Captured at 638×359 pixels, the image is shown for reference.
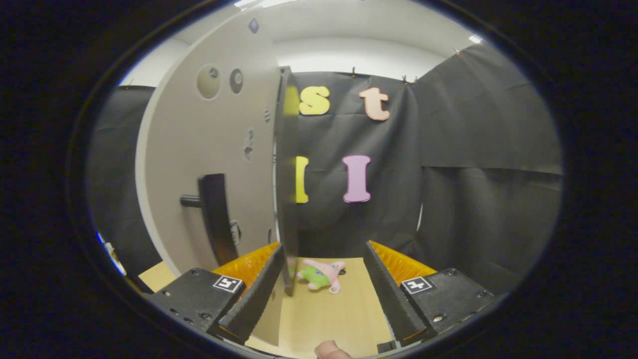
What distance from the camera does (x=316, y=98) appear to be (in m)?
0.915

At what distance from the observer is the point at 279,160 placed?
1.346ft

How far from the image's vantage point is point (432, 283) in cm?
6.3

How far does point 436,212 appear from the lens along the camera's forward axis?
0.813 meters

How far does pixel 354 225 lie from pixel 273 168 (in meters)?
0.775

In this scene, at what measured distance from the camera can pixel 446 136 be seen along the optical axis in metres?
0.678

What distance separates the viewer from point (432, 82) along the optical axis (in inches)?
25.49

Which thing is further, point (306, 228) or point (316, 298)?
point (306, 228)

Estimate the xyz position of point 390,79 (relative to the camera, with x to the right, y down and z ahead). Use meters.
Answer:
(0.486, -0.903, 0.886)

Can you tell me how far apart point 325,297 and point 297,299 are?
0.120 metres

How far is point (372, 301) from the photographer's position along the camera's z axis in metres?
0.499

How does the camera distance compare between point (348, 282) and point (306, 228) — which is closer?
point (348, 282)

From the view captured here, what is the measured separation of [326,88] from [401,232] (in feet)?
4.088

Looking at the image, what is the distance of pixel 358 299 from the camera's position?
0.525 m

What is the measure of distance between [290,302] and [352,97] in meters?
1.327

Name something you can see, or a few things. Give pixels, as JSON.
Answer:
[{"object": "light wooden table", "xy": [328, 314]}, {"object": "shoe cabinet door", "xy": [215, 149]}, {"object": "black bar handle", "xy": [216, 220]}]

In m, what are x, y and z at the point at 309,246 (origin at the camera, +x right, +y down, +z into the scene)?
(-0.103, 0.474, 1.041)

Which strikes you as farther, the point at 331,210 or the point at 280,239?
the point at 331,210
